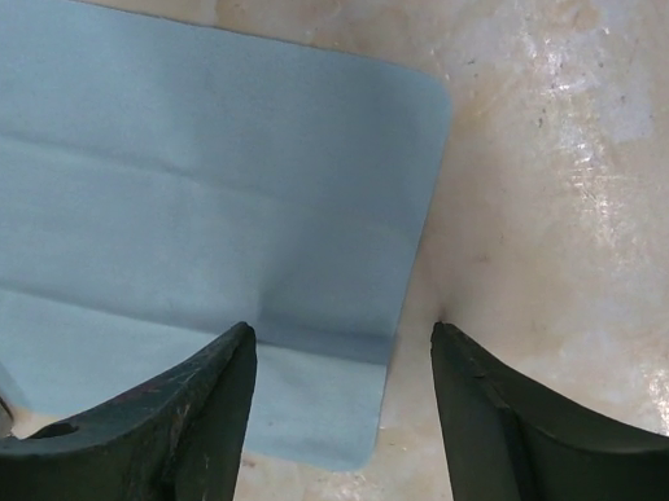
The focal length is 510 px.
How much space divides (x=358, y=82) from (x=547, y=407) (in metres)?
0.085

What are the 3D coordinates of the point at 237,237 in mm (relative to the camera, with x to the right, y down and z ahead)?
(-27, -4, 147)

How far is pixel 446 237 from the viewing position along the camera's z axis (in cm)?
13.7

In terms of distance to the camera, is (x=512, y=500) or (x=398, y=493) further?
(x=398, y=493)

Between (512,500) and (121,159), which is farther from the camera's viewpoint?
(121,159)

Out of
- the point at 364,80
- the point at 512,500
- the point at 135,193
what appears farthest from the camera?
the point at 135,193

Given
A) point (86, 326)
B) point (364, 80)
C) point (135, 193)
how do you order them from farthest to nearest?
point (86, 326) → point (135, 193) → point (364, 80)

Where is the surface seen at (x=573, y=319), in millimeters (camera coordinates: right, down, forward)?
(68, 20, 141)

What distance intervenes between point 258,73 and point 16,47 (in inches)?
2.52

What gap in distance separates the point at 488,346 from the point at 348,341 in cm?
4.2

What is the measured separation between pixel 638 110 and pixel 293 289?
3.99 inches

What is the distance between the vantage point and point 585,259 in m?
0.134

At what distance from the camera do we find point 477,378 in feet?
0.321

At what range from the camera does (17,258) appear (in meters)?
0.160

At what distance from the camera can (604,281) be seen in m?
0.136

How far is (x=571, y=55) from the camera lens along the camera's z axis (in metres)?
0.116

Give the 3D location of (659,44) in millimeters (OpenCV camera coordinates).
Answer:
(74, -47, 112)

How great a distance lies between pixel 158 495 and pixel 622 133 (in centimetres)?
12.5

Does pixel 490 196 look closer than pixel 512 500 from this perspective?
No

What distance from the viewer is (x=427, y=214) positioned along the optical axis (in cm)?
13.6

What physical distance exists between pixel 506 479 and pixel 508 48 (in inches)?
3.68

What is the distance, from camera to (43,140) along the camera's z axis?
0.472 ft

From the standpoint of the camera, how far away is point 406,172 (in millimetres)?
132
